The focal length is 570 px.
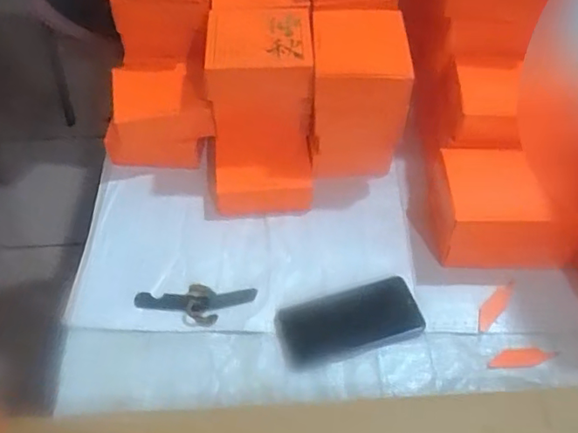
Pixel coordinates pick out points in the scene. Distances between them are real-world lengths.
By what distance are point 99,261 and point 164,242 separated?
0.273 feet

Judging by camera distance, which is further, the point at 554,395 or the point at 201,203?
the point at 201,203

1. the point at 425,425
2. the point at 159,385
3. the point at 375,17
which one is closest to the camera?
the point at 425,425

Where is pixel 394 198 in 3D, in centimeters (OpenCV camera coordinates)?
(14.6, -2.5, 78.8)

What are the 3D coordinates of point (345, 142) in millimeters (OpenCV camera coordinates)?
(78, -102, 787)

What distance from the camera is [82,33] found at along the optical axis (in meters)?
1.457

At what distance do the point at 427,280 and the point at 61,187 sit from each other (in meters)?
1.250

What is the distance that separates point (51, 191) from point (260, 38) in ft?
3.817

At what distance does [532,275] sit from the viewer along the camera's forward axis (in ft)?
2.318

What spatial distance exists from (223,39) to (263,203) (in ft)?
0.700

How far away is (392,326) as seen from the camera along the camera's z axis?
0.665 metres

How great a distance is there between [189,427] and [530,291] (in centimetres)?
43.3

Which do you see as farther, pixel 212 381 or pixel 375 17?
pixel 375 17

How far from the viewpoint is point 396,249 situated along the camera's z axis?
0.738 m

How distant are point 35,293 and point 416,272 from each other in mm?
1071

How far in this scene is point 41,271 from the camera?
148.8cm

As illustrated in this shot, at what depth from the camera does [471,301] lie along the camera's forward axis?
69.1 centimetres

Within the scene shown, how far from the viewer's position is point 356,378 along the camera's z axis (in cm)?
63.0

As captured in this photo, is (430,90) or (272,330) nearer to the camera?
(272,330)

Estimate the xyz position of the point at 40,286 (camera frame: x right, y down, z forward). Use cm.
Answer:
(-63.1, 17.9, 144.5)

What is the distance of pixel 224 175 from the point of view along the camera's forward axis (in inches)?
29.17

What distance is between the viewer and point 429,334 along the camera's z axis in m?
0.666

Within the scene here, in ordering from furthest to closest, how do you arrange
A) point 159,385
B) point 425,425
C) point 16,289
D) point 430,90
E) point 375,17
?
1. point 16,289
2. point 430,90
3. point 375,17
4. point 159,385
5. point 425,425
